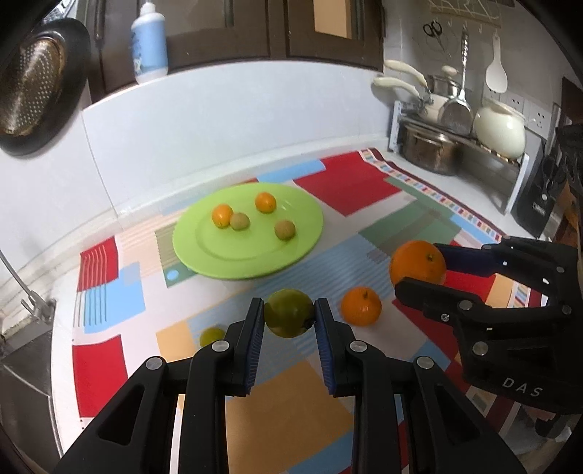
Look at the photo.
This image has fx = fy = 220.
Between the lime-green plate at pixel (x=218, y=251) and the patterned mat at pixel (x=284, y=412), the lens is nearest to the patterned mat.
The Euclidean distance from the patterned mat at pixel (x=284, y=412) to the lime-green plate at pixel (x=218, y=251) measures 21.0 centimetres.
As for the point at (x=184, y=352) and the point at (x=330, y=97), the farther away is the point at (x=330, y=97).
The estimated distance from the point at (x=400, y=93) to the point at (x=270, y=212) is 57.5 centimetres.
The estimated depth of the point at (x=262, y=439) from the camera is 13.0 centimetres.
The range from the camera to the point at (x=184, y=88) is 25.9 centimetres.
